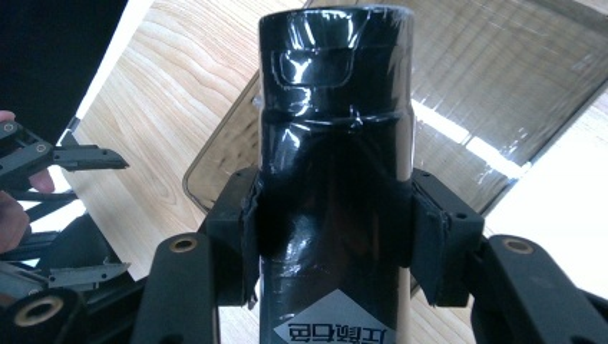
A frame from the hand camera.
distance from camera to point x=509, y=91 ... 21.1 cm
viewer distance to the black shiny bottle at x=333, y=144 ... 7.2 cm
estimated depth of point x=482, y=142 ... 21.5 cm
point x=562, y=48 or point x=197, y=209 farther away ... point x=197, y=209
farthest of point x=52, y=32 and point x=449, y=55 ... point x=52, y=32
